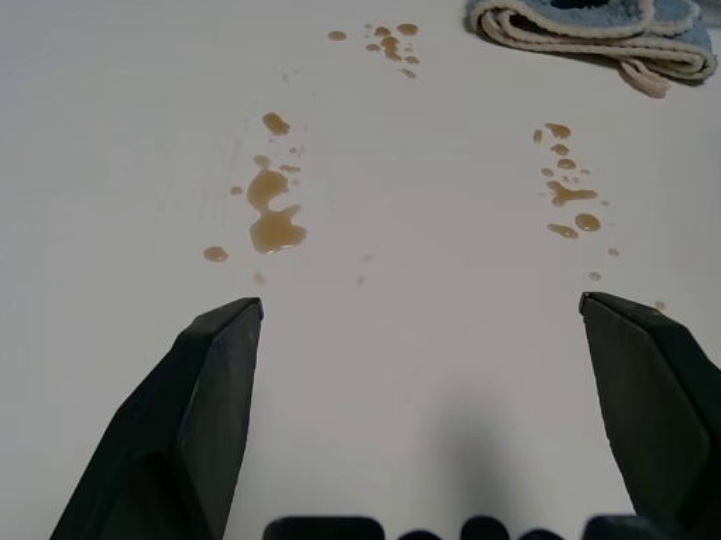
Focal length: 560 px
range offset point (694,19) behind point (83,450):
19 cm.
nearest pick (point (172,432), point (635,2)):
Point (172,432).
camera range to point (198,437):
9 cm.
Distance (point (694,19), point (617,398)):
36 cm.
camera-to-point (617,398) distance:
11 cm.
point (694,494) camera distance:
8 cm.
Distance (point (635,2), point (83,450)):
40 cm.
